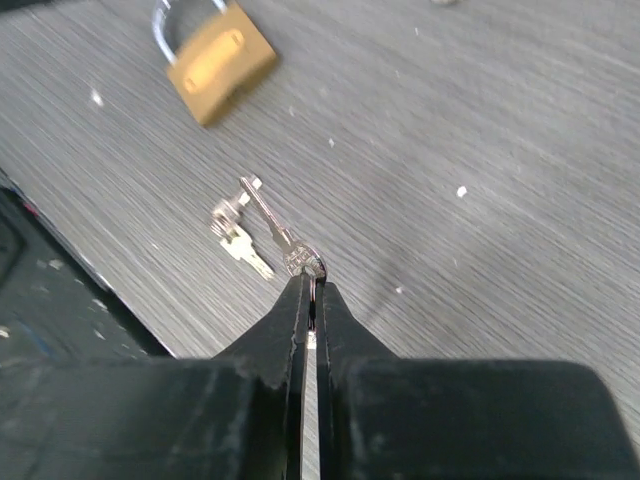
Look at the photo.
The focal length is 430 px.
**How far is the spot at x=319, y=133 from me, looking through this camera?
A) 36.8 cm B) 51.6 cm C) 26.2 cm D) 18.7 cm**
C

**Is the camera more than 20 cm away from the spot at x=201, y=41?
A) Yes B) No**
A

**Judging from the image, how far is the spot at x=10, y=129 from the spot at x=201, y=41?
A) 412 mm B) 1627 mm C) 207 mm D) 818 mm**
C

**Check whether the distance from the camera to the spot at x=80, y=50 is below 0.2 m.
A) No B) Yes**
A

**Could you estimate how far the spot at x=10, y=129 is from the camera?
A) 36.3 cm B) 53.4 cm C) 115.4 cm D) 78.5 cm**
A

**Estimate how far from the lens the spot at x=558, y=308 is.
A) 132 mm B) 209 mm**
B

